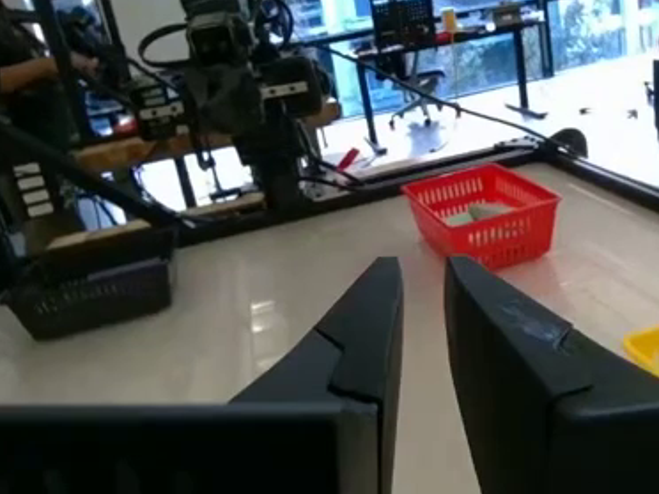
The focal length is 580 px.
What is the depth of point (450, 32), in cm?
406.6
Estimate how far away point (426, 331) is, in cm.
44.9
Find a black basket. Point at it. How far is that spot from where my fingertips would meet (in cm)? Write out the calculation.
Where the fingertips would meet: pixel (434, 286), depth ≈ 10.9 cm
Black basket: pixel (96, 284), depth ≈ 53.7 cm
Ahead = object depth - fingertip depth = 53.7 - 10.9 = 42.8 cm
Right of the fingertips ≈ -27.4 cm
Down from the fingertips ≈ 7.1 cm
Straight-line distance = √(ahead² + right² + down²) = √(42.8² + (-27.4)² + 7.1²) = 51.3 cm
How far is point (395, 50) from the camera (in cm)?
398.4
